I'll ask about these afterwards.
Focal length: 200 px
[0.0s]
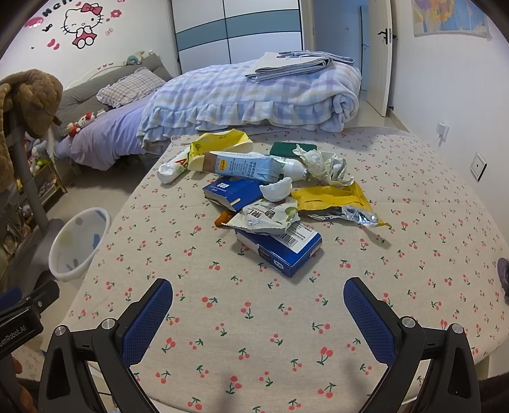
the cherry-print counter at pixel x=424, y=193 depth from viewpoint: 28.8 centimetres.
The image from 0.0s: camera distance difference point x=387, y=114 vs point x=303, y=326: 151.5 centimetres.
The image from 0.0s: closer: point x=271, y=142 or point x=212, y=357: Point x=212, y=357.
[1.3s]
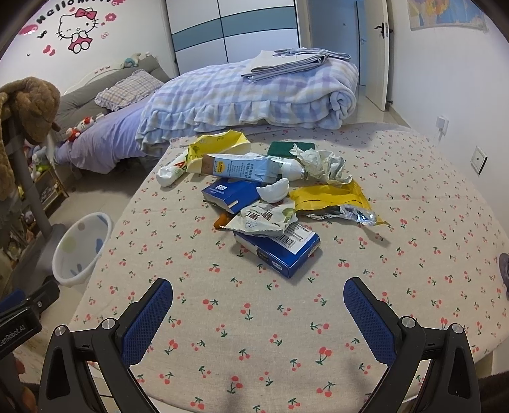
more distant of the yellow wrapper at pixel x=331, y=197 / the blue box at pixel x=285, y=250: The yellow wrapper.
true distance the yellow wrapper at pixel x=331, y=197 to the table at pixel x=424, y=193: 20.1 centimetres.
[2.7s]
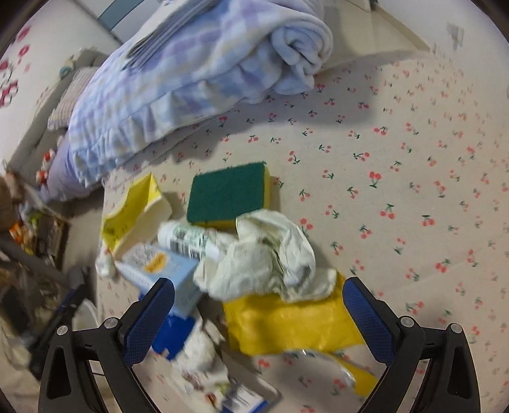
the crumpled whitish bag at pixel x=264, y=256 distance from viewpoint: 14.0 centimetres.
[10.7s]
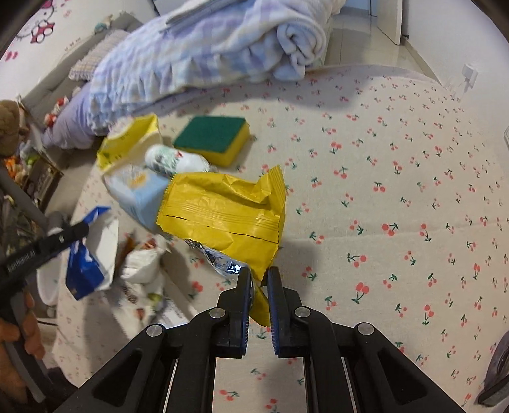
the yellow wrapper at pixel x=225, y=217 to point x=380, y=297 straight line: 14.5 centimetres.
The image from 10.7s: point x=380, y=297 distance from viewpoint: 13.8 centimetres.
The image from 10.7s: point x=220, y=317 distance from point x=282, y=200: 8.0 centimetres.
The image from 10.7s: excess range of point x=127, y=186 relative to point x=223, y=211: 7.5 centimetres.
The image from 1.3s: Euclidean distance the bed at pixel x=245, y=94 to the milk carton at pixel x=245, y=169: 26.9 centimetres.
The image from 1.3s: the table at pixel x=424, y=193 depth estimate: 27.8 centimetres.
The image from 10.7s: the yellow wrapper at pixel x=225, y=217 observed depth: 13.0 centimetres.
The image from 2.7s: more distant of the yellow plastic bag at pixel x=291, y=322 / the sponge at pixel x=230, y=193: The sponge.
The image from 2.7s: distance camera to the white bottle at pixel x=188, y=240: 19.4 centimetres.
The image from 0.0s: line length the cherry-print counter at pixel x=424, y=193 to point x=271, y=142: 35.0 centimetres.
